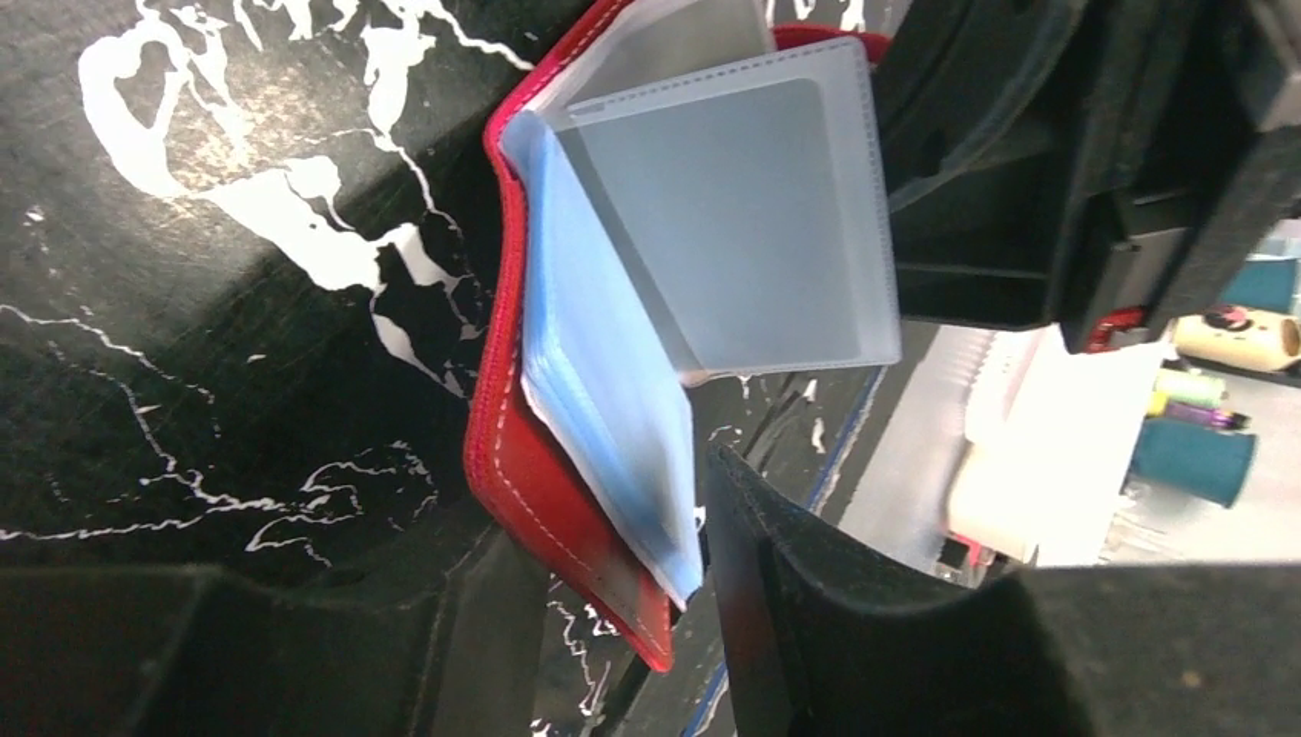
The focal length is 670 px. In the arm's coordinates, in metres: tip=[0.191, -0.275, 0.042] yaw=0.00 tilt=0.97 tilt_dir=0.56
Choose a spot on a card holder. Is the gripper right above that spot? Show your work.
Card holder: pixel (526, 482)
Going straight down, the gripper lands at: (627, 453)
Offset right in the picture ≈ -0.046 m
Offset up in the picture ≈ 0.024 m, after correcting for the viewing angle (in raw pixels, the point is below the landing spot)
Picture right, in the arm's axes = (cos(yaw), sin(yaw)) = (cos(0.00), sin(0.00)) = (1.000, 0.000)
Picture up, in the arm's axes = (-sin(yaw), cos(yaw)) = (0.000, 1.000)
Move = offset right · picture right + offset up · picture up = -0.046 · (1.000, 0.000) + 0.024 · (0.000, 1.000) = (-0.046, 0.024) m
Goal = tip + move = (0.191, -0.275) + (-0.046, 0.024) = (0.145, -0.251) m
Length of the move = √((-0.046)² + 0.024²) = 0.052 m
Lined up (within 0.02 m)? 0.052 ≥ 0.02, so no
